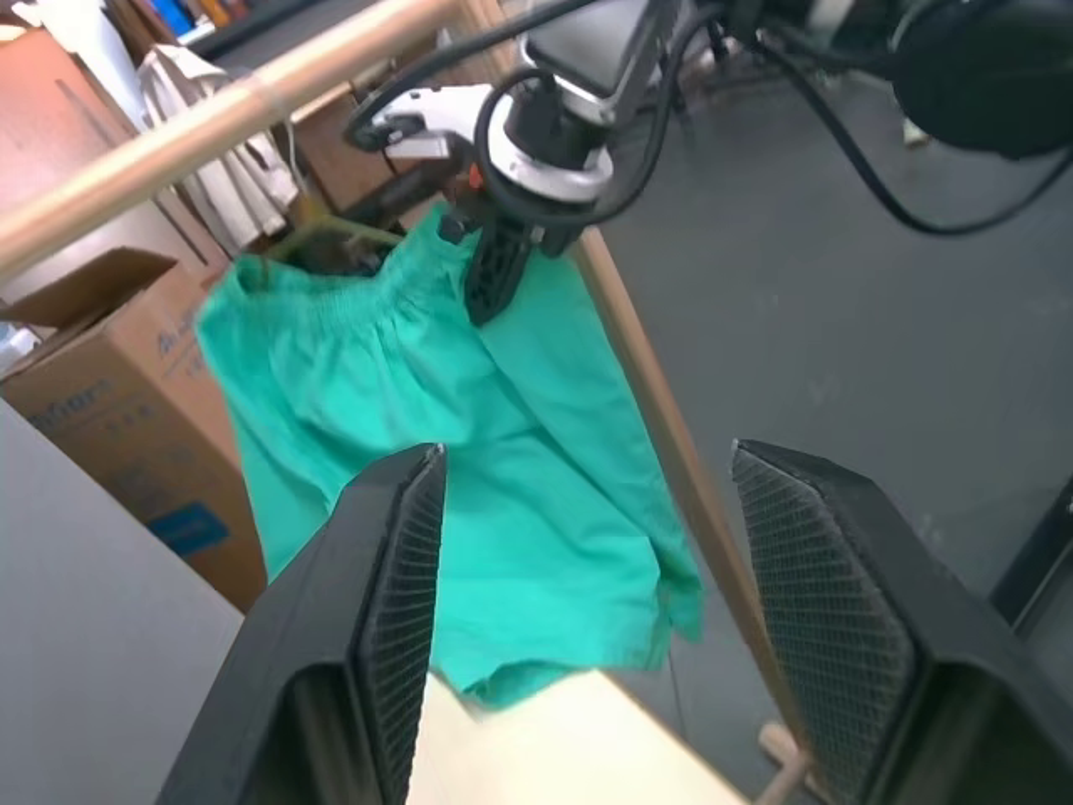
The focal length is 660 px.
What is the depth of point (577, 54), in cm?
28.0
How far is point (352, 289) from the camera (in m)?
0.412
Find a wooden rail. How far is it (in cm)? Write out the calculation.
Location: (220, 129)
Endpoints: (206, 99), (233, 146)
Span in the image = √((233 − 206)² + (146 − 99)²) = 54 px
Physical span ≈ 2.7 cm
Distance = focal length × physical span / span in the image = 660 × 2.7 / 54 = 33.0 cm
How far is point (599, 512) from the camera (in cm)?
41.6
